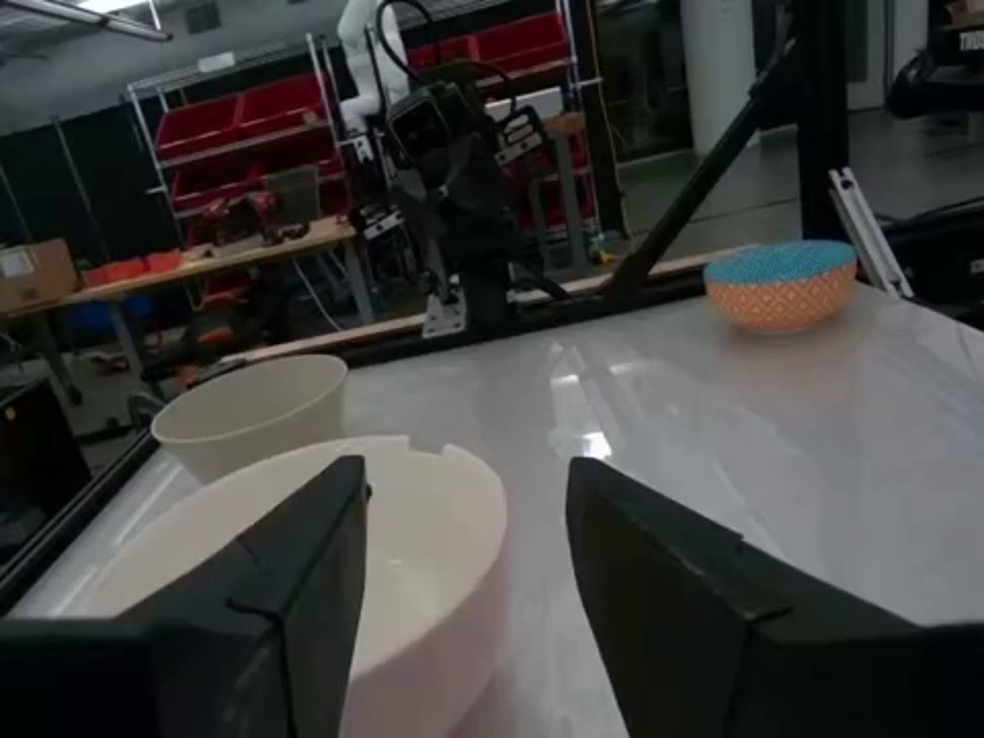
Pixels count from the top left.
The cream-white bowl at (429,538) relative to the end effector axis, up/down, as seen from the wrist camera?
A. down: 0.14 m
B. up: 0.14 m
A.
